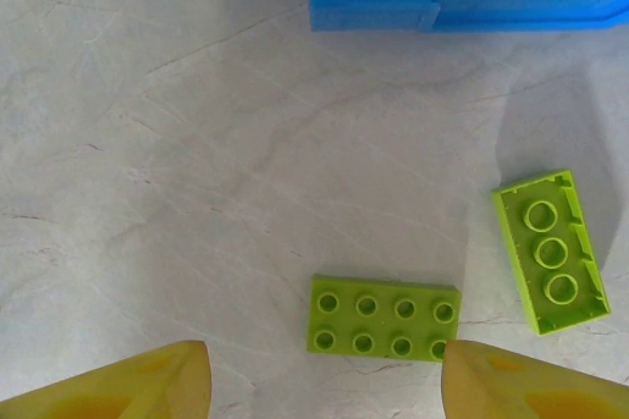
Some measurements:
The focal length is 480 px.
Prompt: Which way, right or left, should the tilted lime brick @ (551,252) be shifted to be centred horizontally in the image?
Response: left

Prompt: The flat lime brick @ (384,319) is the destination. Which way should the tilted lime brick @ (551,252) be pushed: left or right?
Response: left

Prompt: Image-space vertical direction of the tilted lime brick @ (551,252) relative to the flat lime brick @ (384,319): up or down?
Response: up

